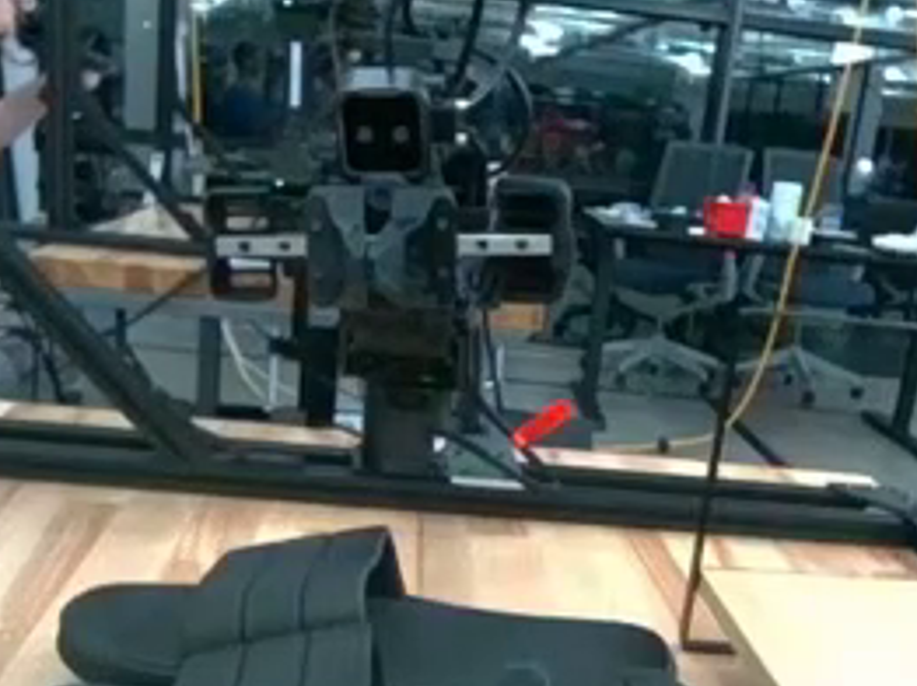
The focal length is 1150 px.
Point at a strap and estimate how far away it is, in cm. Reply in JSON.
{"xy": [285, 589], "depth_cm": 48.2}
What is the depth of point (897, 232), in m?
4.85
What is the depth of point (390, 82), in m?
0.58
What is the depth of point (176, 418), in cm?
74.3
